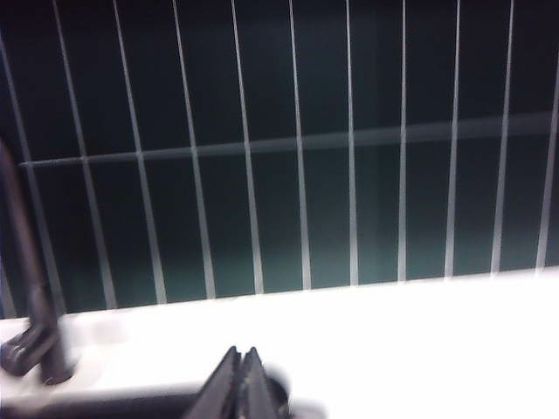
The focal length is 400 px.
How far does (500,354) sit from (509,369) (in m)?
0.033

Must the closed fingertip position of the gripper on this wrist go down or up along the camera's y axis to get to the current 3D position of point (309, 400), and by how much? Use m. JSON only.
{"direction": "down", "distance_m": 0.205}

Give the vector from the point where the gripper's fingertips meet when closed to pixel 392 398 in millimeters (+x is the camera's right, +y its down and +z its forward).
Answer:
(144, 201, 404)

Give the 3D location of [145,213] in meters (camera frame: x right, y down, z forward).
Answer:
(-0.206, 0.008, 0.591)

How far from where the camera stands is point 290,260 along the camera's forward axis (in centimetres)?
62.5

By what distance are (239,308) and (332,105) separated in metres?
0.342

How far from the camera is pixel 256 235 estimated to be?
61.1 cm

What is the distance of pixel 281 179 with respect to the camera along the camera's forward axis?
0.591 meters

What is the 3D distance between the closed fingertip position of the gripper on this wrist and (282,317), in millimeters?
557

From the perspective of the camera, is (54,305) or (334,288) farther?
(334,288)

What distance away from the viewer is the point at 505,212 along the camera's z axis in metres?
0.627

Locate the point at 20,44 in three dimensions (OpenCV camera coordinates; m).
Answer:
(-0.347, -0.215, 0.521)

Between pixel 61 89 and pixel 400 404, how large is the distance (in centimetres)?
60.0

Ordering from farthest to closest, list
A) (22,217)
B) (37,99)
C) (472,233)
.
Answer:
(472,233) > (37,99) > (22,217)

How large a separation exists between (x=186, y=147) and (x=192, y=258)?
0.172 m

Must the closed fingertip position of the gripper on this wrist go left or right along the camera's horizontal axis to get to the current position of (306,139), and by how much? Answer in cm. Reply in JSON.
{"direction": "right", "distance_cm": 4.0}

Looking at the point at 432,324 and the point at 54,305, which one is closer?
the point at 54,305

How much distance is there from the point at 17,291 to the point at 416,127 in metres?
0.647

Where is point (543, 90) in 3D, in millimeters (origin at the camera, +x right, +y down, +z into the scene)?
(378, -172, 580)

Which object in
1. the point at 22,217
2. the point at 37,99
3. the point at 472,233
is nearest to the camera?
the point at 22,217

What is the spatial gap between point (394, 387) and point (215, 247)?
31.7 cm

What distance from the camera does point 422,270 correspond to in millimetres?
644

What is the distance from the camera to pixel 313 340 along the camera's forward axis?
62.7 cm

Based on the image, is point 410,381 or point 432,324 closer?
point 410,381

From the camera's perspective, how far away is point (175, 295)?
627mm

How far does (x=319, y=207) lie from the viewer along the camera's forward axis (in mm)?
606

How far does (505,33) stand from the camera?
555 mm
